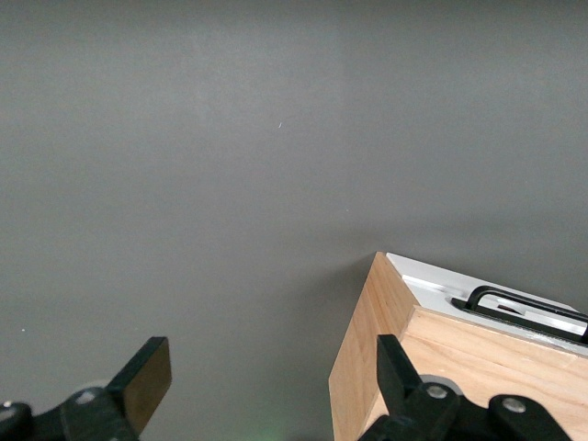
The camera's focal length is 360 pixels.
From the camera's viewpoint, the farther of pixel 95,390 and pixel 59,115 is pixel 59,115.
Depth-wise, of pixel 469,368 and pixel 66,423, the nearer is pixel 66,423.
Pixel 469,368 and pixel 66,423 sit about 41.0 cm from each other.
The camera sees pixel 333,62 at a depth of 52.4 cm.
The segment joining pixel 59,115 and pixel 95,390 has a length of 58.0 cm.
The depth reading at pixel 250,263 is 59.8 cm.
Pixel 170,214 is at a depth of 58.1 cm.
